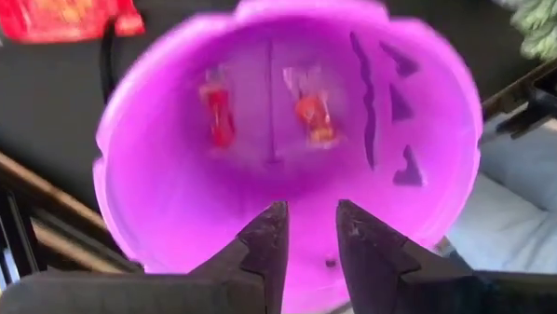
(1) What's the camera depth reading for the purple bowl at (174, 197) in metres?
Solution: Approximately 0.191 m
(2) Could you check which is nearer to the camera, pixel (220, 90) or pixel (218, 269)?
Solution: Pixel (218, 269)
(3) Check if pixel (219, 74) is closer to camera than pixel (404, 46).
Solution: No
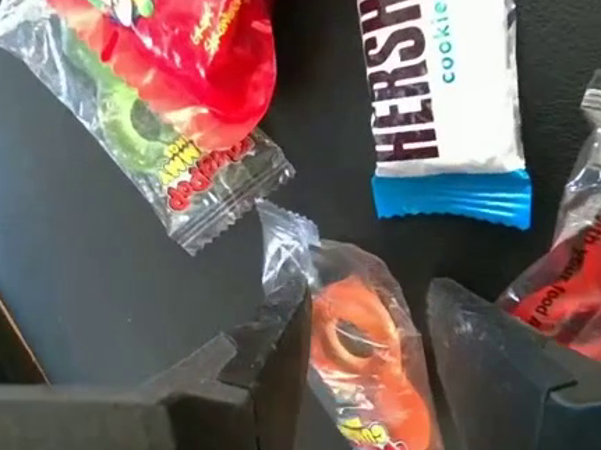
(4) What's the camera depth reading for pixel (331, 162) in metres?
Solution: Approximately 0.105 m
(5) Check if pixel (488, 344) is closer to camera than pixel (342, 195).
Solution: Yes
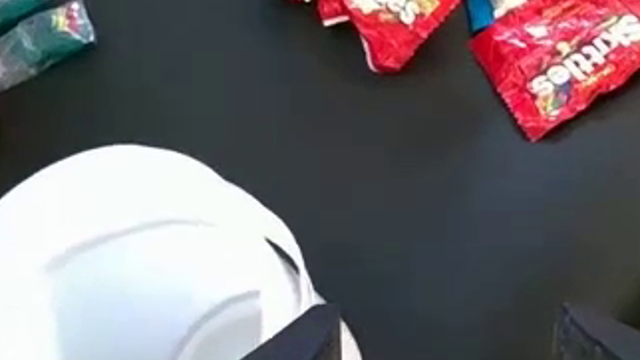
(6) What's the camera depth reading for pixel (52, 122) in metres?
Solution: Approximately 0.381 m
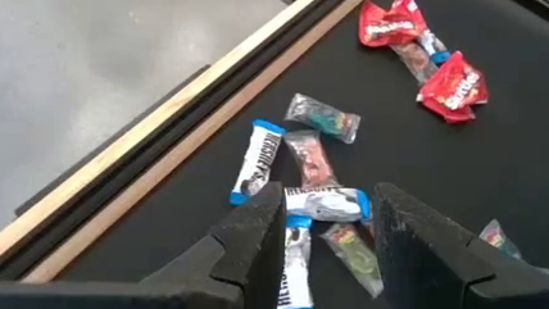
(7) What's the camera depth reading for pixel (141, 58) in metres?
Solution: Approximately 1.518 m
